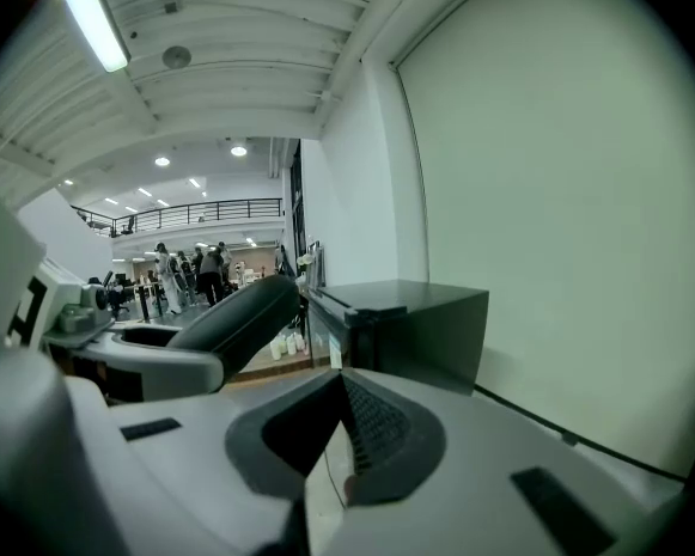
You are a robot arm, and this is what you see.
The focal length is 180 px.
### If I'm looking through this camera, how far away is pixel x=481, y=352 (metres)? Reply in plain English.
Its depth is about 0.42 meters.

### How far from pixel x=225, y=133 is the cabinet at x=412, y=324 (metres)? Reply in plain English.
My estimate is 2.59 meters.

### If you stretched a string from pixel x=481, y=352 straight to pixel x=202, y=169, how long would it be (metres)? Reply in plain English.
It's about 8.02 meters.

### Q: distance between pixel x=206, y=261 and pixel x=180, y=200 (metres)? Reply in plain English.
4.77 meters

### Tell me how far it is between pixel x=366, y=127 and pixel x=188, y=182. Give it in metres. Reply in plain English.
That's roughly 7.52 meters.

